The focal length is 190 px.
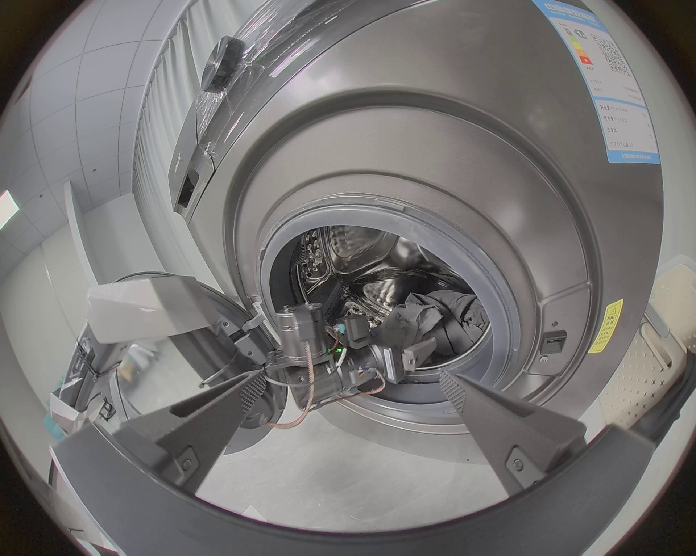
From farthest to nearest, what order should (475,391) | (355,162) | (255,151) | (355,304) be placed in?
(355,304)
(255,151)
(355,162)
(475,391)

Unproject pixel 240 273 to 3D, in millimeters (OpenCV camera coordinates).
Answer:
(-174, -6, 279)

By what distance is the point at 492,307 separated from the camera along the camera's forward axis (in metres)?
0.118

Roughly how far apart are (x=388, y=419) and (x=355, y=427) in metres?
0.194

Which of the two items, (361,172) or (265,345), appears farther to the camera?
(265,345)

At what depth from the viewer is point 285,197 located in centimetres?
16.2

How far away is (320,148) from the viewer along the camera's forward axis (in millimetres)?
122

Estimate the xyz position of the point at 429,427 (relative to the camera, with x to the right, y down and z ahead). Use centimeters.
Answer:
(13.8, 25.8, 25.3)

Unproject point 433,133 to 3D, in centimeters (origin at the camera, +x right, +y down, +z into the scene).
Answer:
(4.8, -8.2, 8.5)

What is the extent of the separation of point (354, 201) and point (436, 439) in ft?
1.383

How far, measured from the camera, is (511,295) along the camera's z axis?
0.108m

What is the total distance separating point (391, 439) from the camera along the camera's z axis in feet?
1.190

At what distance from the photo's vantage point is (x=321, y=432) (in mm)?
536

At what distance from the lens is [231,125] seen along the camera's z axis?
128mm

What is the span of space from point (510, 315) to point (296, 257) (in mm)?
257

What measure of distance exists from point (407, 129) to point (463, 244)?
0.260ft

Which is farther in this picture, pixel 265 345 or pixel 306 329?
pixel 265 345

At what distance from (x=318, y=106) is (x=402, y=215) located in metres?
0.095

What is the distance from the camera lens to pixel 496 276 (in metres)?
0.108

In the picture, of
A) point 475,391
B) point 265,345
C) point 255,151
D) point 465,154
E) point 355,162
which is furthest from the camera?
point 265,345

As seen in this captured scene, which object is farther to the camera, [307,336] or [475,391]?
[307,336]

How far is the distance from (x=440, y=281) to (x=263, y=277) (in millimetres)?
411

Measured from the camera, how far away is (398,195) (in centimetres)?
11.8
